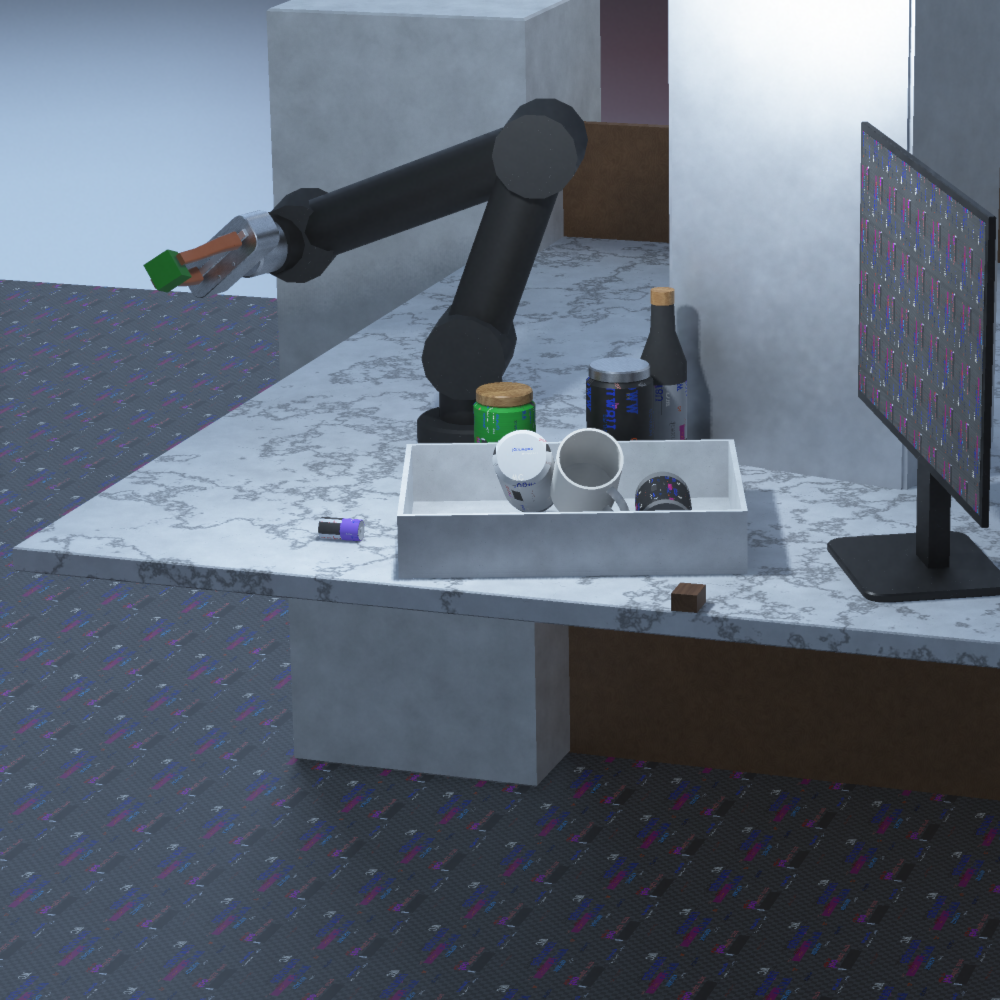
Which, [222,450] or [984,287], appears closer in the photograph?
[984,287]

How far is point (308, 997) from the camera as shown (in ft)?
16.521

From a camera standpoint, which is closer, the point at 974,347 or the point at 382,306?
the point at 974,347

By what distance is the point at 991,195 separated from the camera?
4.375 metres

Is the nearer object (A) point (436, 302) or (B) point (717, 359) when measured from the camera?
(B) point (717, 359)

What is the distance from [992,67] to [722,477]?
61.7 cm

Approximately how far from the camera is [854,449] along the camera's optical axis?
431.0 centimetres

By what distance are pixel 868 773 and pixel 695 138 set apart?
1.759 m

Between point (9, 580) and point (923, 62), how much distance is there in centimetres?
322.1

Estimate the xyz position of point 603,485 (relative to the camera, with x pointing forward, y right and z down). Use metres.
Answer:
(3.980, 0.119, -0.017)

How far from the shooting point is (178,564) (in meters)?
4.058

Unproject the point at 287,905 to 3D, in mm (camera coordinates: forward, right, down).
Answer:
(5356, -328, 625)

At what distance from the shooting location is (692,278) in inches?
172.25

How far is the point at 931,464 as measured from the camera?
387.5 cm

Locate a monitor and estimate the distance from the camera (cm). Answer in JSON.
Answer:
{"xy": [925, 370], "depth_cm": 387.7}

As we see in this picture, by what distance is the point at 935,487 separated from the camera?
12.889ft

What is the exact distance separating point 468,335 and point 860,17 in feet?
2.153

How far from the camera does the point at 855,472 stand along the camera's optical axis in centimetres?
431.8

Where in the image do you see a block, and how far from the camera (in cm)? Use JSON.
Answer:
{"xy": [688, 597], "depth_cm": 384.8}
